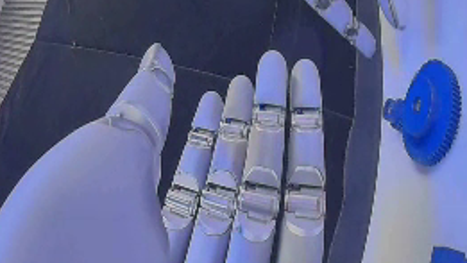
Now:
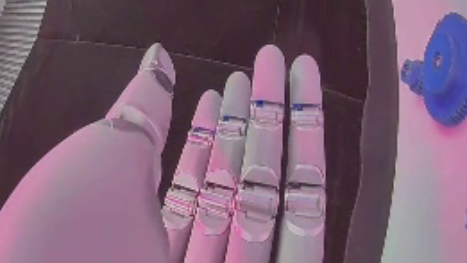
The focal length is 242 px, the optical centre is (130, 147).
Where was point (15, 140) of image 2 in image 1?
[10, 141]
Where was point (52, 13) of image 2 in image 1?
[50, 16]
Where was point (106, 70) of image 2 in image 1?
[102, 77]
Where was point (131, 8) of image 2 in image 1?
[129, 16]
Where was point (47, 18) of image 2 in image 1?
[45, 21]
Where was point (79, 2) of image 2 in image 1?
[77, 7]
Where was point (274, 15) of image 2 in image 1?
[269, 30]
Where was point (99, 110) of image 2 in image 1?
[96, 111]
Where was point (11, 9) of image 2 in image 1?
[9, 10]
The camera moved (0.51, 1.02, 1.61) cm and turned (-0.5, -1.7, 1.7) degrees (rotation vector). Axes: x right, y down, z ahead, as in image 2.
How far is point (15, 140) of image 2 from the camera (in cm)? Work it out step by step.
Same point in image 1: (10, 141)
Lens distortion: too large to triangulate
Estimated depth ≈ 98.6 cm
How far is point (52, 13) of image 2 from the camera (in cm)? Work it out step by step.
Same point in image 1: (50, 16)
Lens distortion: too large to triangulate
Estimated depth ≈ 104.2 cm
